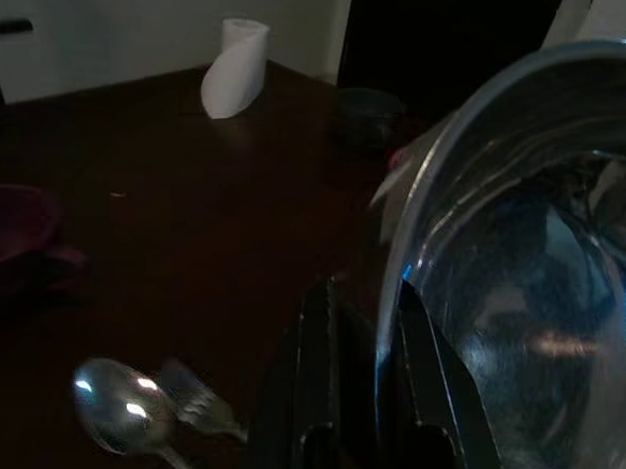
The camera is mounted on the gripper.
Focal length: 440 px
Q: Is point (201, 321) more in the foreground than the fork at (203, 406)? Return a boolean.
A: false
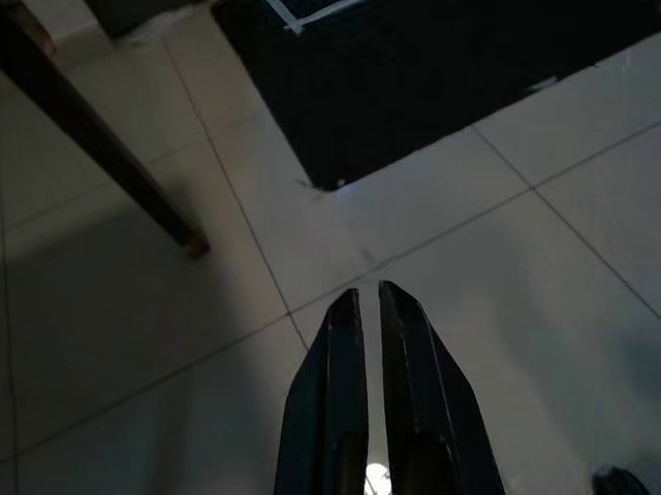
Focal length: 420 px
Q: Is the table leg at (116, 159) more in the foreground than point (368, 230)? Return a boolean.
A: true
